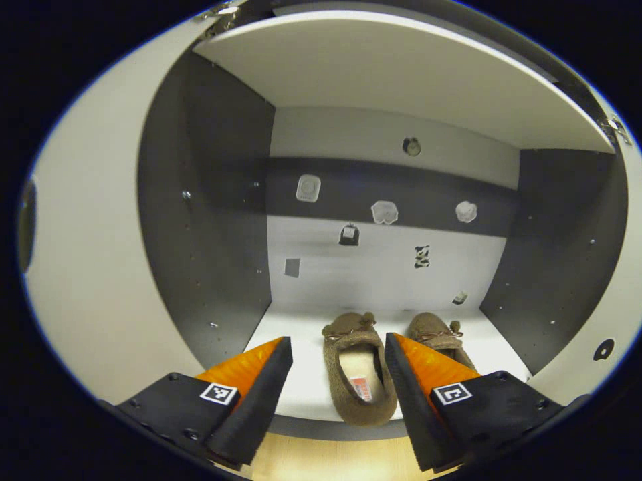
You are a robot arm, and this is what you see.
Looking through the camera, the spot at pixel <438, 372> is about 7.9cm away.
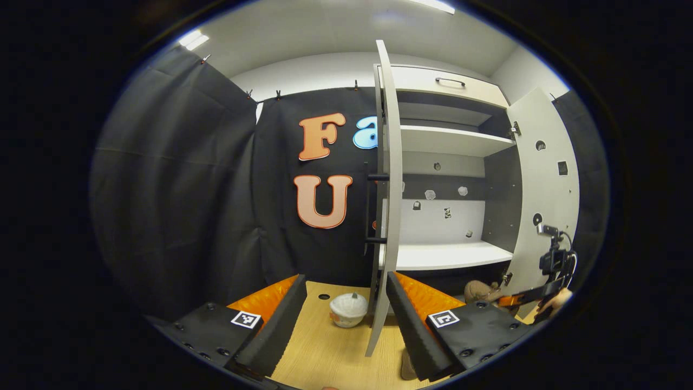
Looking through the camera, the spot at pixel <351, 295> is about 59.1cm away.
